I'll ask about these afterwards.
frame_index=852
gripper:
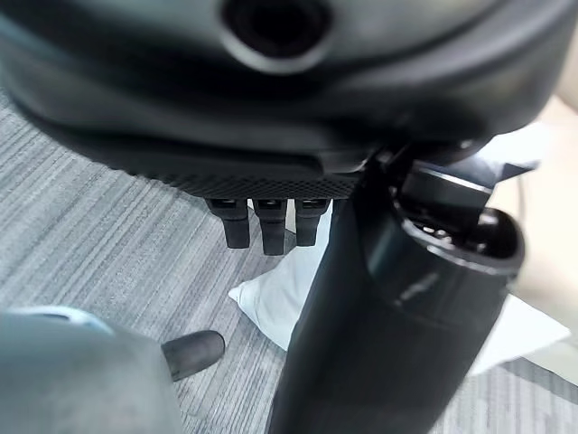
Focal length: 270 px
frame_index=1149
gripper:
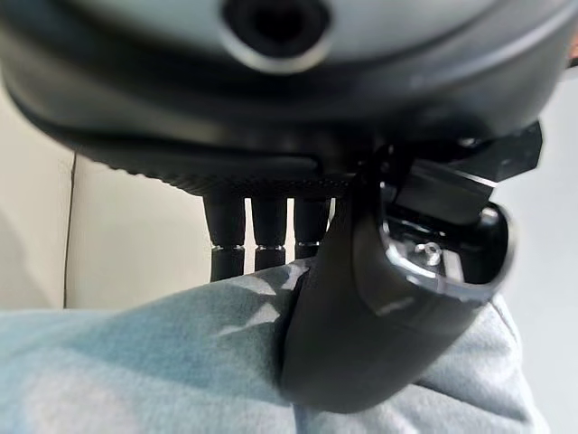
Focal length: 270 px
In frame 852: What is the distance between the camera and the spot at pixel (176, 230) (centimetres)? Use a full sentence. The spot at pixel (176, 230) is at a depth of 58.1 cm.
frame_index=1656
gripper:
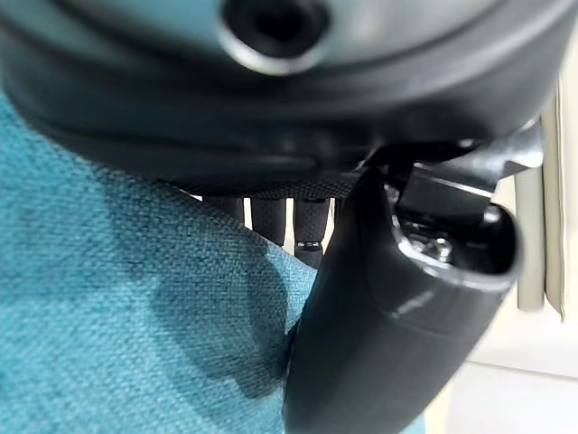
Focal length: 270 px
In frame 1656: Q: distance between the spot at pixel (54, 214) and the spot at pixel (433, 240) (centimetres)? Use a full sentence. The real-world distance between the spot at pixel (54, 214) and the spot at pixel (433, 240) is approximately 9.2 cm.
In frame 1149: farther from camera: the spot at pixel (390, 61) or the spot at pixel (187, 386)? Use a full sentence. Comparing how far the spot at pixel (390, 61) and the spot at pixel (187, 386) are from the camera, the farther is the spot at pixel (187, 386).
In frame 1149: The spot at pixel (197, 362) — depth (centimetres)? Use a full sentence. The camera is separated from the spot at pixel (197, 362) by 8.5 cm.
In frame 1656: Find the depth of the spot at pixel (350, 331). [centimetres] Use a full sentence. The spot at pixel (350, 331) has a depth from the camera of 7.0 cm.
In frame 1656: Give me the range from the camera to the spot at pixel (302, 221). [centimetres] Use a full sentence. The spot at pixel (302, 221) appears at a camera distance of 12.5 cm.
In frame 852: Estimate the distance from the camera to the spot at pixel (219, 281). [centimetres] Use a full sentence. The spot at pixel (219, 281) appears at a camera distance of 58.3 cm.
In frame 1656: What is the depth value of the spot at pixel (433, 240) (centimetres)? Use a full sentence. In camera coordinates, the spot at pixel (433, 240) has a depth of 6.3 cm.
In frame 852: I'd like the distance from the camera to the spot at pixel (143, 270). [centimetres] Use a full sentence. The camera is separated from the spot at pixel (143, 270) by 54.2 cm.
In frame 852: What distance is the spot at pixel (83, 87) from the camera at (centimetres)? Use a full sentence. Seen from the camera, the spot at pixel (83, 87) lies at a depth of 4.8 cm.
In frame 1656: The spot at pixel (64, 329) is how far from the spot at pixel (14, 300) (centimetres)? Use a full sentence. From the spot at pixel (14, 300) to the spot at pixel (64, 329) it is 1.2 cm.
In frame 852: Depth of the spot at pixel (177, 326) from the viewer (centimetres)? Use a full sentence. The distance from the camera to the spot at pixel (177, 326) is 53.7 cm.
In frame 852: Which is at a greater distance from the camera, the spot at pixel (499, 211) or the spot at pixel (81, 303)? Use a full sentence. Comparing how far the spot at pixel (499, 211) and the spot at pixel (81, 303) are from the camera, the farther is the spot at pixel (81, 303).
